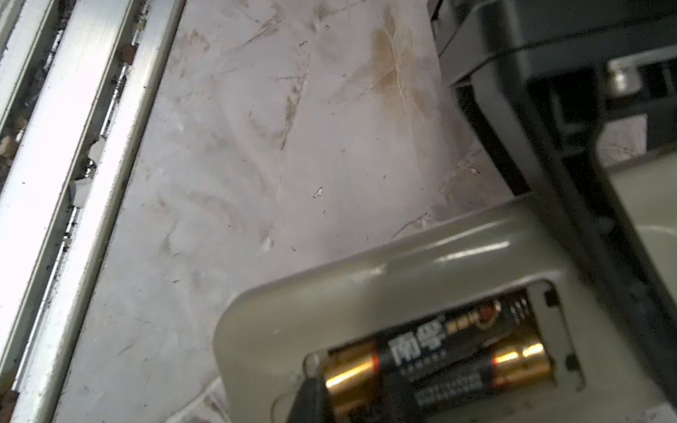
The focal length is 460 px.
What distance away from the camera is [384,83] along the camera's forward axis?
0.23 m

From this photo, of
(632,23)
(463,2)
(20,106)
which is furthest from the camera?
(20,106)

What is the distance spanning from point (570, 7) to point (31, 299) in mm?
204

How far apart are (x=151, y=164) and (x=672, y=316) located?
18.6 centimetres

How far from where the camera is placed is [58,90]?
19.6cm

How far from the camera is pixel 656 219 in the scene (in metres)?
0.09

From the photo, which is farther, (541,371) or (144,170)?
(144,170)

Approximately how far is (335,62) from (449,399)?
0.527ft

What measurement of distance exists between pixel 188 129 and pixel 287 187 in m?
0.05

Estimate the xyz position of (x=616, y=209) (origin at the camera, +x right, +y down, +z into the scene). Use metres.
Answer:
(0.049, -0.001, 0.082)

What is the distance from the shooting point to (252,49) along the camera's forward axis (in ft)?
0.70

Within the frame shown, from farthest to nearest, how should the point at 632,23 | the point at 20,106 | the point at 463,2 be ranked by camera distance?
the point at 20,106 > the point at 463,2 > the point at 632,23

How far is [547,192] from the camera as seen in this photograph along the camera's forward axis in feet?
0.28

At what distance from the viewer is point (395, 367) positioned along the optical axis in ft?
0.35

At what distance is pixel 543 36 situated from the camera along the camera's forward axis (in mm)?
70

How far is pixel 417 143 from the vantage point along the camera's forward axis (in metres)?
0.23

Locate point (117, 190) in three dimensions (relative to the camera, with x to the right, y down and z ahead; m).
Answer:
(-0.092, -0.010, 0.199)

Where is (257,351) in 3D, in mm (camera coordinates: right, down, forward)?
(-18, 28, 110)

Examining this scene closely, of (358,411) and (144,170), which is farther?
(144,170)

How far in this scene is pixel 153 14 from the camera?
0.21m

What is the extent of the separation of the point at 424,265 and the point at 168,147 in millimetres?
141

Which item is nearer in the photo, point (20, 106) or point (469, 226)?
point (469, 226)

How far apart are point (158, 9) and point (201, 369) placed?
148 mm
